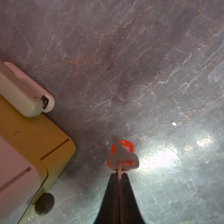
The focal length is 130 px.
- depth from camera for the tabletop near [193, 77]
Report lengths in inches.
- Close to 5.8 inches.
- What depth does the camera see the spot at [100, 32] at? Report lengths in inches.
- 6.6 inches from the camera.
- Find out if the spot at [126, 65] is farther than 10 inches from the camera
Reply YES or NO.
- NO.
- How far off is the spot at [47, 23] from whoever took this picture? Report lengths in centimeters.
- The camera is 18.7 centimeters from the spot at [47, 23].
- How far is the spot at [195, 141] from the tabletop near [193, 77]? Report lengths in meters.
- I'd say 0.078 meters.
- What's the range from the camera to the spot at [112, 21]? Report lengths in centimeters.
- Around 16.1 centimeters.
